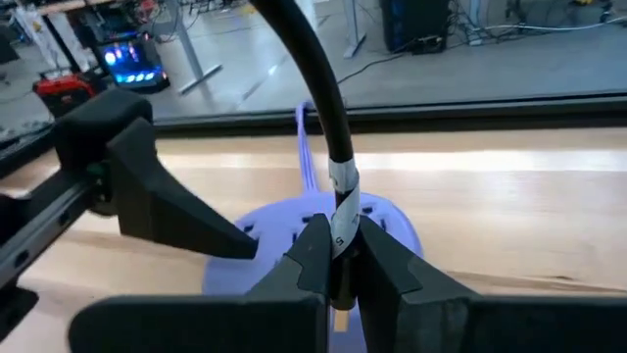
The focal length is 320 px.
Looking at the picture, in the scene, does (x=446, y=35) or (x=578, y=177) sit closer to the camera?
(x=578, y=177)

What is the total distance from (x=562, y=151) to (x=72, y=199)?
0.29 m

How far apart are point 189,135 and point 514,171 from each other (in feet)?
1.03

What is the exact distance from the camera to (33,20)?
2917mm

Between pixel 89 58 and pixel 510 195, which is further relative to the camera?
pixel 89 58

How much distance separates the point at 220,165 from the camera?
300mm

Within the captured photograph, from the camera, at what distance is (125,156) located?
0.457 ft

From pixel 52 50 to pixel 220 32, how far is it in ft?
5.98

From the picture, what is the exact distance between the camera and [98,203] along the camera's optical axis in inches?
6.16

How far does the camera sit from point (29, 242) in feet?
0.39

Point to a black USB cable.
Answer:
(318, 93)

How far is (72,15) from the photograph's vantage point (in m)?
2.79

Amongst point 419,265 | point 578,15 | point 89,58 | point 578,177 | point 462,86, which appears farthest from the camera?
point 89,58

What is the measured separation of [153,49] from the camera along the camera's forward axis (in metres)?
2.94

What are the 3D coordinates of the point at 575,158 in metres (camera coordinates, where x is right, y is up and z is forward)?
(0.177, 0.011, 0.211)

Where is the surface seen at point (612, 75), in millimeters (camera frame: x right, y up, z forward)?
(1622, 530, 1699)

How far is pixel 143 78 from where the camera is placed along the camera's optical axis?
2.90 meters

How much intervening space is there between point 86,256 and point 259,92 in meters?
2.37
